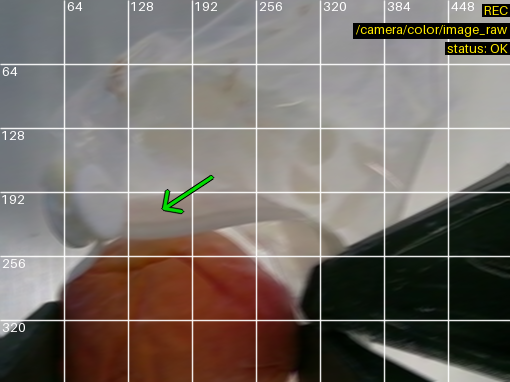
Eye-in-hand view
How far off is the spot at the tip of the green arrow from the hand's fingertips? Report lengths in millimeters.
34
